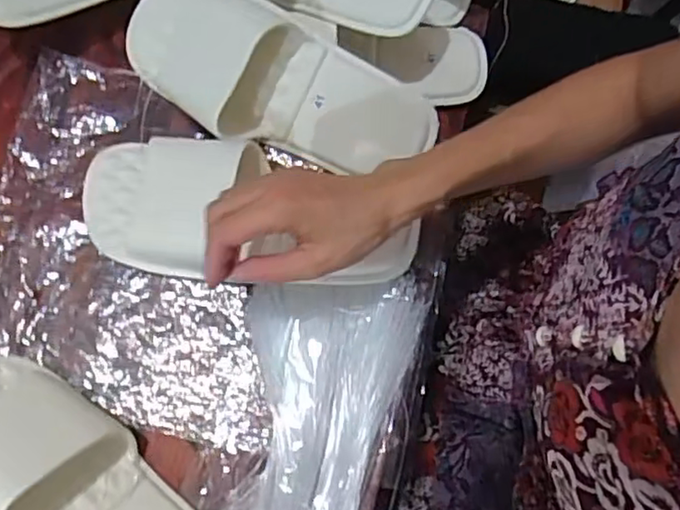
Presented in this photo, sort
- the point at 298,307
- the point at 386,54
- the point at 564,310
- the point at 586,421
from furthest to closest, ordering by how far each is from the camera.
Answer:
the point at 386,54, the point at 298,307, the point at 564,310, the point at 586,421

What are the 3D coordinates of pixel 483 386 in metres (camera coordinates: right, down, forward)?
(0.123, 0.113, 0.534)

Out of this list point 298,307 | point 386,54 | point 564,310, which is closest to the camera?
point 564,310

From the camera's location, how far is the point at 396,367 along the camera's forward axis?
0.483 meters

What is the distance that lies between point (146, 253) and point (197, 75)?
16.3 centimetres

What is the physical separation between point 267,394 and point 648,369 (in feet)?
0.950

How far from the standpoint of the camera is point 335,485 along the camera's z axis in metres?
0.453

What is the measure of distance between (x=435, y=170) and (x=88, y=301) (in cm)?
29.3

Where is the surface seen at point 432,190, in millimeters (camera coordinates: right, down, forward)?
(60, -42, 410)

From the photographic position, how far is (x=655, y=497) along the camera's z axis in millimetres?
236

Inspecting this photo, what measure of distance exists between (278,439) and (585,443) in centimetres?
24.7

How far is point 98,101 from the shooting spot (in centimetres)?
56.4

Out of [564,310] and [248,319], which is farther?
[248,319]

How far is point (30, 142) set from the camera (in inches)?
21.30

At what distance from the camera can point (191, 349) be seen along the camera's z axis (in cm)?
49.3

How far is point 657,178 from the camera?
0.313m

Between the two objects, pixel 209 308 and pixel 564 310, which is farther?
pixel 209 308

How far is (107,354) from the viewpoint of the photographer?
49.1cm

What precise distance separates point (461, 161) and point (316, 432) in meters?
0.221

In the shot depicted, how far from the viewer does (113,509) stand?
1.421 feet

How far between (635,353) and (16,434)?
37.5 cm

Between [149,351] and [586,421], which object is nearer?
[586,421]

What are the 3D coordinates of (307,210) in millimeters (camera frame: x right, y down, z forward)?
(-20, -28, 388)
